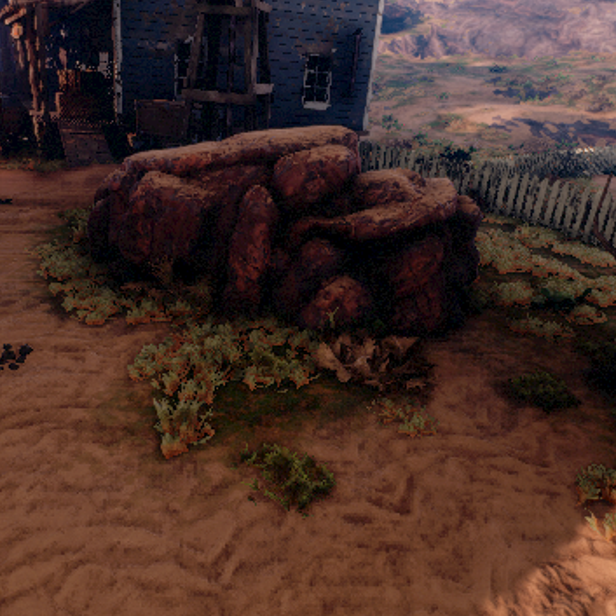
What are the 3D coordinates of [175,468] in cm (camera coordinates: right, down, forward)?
(-98, 119, 405)

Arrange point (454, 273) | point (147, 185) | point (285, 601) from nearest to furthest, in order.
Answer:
point (285, 601), point (147, 185), point (454, 273)

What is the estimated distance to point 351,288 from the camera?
6.42 m

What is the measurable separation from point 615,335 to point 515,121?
27919 mm

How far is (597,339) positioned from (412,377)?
10.1ft

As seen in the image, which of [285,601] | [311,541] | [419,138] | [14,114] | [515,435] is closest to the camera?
[285,601]

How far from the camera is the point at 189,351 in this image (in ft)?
18.2

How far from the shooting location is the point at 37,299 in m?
6.51

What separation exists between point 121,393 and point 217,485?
1.44 metres

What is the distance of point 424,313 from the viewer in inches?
258

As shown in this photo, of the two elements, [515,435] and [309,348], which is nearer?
[515,435]

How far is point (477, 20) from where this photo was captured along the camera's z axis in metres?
52.5

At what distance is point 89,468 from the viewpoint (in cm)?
390

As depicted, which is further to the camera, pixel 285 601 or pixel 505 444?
pixel 505 444

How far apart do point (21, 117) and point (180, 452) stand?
15.8 metres

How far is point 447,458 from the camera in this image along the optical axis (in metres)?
4.55

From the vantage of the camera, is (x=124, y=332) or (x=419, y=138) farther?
(x=419, y=138)

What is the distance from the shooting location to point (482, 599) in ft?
10.8

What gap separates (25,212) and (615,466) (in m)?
9.76

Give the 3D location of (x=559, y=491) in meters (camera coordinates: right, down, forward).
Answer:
(1.87, 1.38, 4.31)

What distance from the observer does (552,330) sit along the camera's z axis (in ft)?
22.9

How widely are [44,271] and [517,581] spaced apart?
6.41 metres

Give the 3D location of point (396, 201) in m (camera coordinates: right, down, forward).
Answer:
(1.03, -1.24, 6.65)
